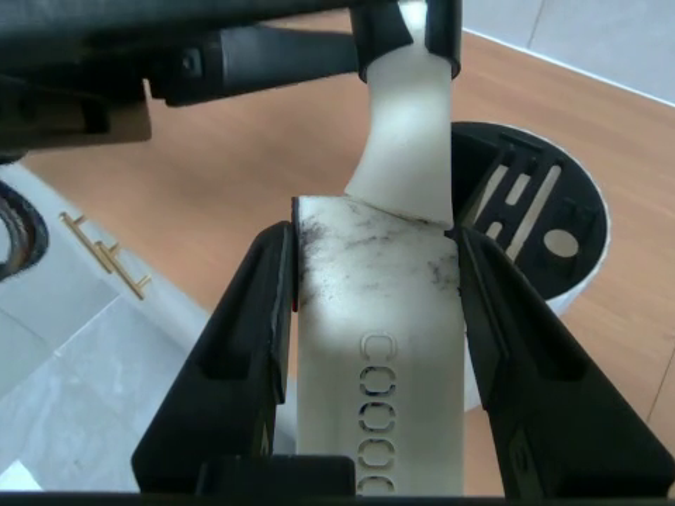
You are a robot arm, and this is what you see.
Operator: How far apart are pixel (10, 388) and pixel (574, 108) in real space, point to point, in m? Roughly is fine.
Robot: I get 1.55 metres.
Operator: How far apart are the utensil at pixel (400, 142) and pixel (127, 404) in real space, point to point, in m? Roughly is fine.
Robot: I get 1.40 metres.
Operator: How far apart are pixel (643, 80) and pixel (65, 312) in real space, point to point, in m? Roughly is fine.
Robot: I get 1.44 metres.
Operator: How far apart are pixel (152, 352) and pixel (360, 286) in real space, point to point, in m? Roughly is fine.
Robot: I get 1.39 metres.
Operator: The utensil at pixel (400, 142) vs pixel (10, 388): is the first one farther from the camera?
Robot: No.
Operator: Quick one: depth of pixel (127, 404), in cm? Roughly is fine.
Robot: About 130 centimetres from the camera.
